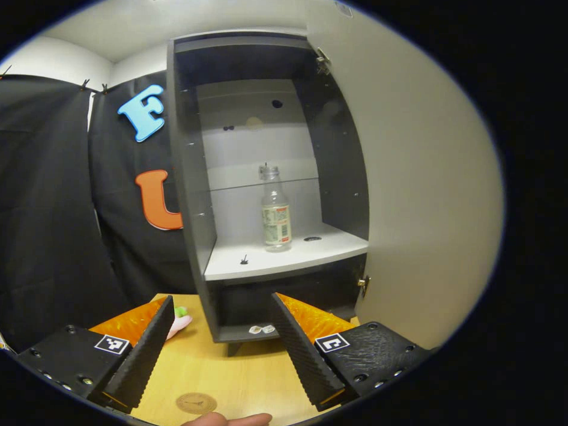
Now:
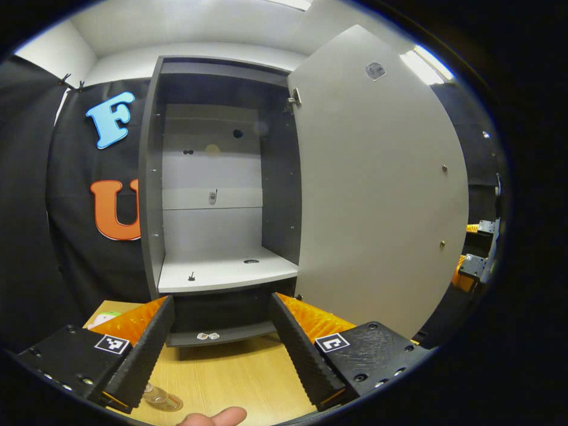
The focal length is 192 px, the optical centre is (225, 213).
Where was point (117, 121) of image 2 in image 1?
[151, 113]
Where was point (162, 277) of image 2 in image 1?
[210, 264]
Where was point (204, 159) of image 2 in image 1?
[247, 133]
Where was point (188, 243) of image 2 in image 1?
[240, 224]
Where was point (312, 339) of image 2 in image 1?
on the gripper
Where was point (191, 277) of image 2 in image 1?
[244, 260]
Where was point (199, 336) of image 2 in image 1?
[251, 329]
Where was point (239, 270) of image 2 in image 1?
[298, 250]
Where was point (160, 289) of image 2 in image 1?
[207, 276]
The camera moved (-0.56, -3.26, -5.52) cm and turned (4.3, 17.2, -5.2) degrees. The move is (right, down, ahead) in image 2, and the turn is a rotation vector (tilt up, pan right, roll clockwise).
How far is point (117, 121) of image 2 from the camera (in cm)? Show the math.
Same point in image 1: (151, 113)
Lens distortion: too large to triangulate
Estimated depth: about 72.8 cm
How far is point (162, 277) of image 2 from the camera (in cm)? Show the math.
Same point in image 1: (210, 264)
Lens distortion: too large to triangulate
Estimated depth: about 38.3 cm
